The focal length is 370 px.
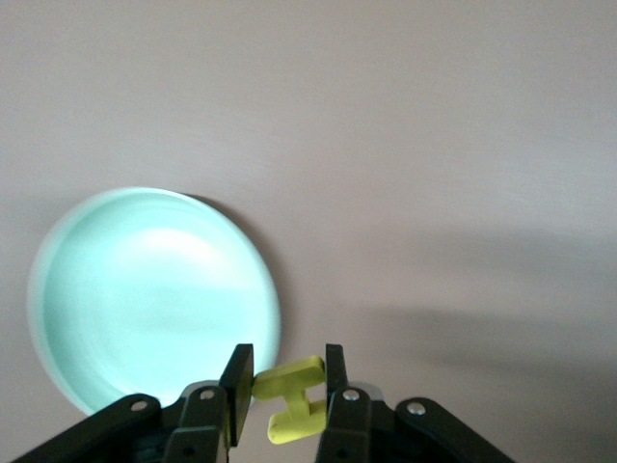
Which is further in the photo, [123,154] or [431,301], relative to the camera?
[123,154]

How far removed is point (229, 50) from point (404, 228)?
0.638 ft

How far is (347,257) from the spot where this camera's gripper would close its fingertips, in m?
0.142

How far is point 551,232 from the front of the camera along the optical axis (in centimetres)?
27.5

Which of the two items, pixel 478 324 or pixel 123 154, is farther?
pixel 123 154

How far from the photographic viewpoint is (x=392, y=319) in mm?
293

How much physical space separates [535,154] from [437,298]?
0.128m

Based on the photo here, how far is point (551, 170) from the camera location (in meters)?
0.271

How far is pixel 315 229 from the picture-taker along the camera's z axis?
0.295 metres

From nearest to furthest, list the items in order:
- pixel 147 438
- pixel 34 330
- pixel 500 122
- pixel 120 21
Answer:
pixel 147 438
pixel 500 122
pixel 120 21
pixel 34 330

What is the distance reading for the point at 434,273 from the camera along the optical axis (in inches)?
11.29

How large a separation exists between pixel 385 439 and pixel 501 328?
0.217m

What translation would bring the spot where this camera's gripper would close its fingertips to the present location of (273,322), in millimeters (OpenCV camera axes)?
(-18, 3, 118)

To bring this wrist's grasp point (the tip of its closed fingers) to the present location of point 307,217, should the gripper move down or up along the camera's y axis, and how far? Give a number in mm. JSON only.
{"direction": "up", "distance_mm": 76}

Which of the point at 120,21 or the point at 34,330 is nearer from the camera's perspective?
the point at 120,21

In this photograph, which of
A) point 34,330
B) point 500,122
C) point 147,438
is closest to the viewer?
point 147,438

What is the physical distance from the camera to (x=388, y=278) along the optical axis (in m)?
0.291

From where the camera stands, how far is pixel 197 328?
30.6 cm

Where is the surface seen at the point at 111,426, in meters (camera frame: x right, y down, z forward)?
(-0.053, 0.051, 0.098)

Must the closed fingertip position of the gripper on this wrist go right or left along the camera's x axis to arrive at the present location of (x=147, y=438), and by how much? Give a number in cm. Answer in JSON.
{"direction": "left", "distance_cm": 3.6}

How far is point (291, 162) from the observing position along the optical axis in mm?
293

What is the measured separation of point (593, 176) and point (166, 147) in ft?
1.070

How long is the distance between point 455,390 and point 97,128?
1.183ft

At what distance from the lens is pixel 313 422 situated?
0.145 meters

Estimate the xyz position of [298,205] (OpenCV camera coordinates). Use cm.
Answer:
(-1.0, -2.3, 29.5)

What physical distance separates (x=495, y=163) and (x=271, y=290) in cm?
19.6

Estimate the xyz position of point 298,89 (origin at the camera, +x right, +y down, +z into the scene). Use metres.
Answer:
(-0.010, -0.113, 0.288)
